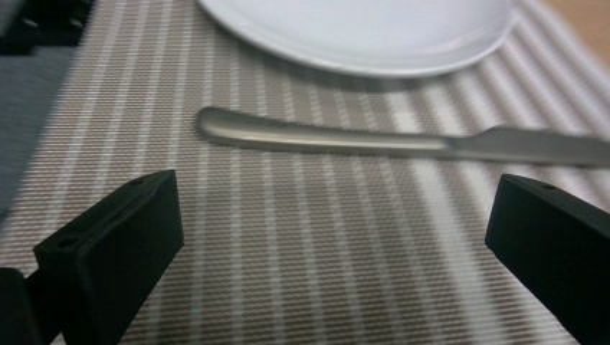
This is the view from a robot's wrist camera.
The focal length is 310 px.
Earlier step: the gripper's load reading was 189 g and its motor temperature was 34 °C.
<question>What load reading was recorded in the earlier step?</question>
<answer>189 g</answer>
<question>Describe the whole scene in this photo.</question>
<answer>A grey metallic utensil lies across a striped, woven-looking cloth or mat, with part of a smooth white dish behind it. Two black gripper fingers reach in from the lower left and lower right.</answer>
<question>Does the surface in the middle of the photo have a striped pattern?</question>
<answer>Yes, the surface is covered in stripes.</answer>
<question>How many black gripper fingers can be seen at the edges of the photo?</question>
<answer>Two</answer>
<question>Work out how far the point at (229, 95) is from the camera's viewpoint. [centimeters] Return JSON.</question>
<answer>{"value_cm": 15.2}</answer>
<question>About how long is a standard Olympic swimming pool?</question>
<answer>An Olympic swimming pool is 50 metres long.</answer>
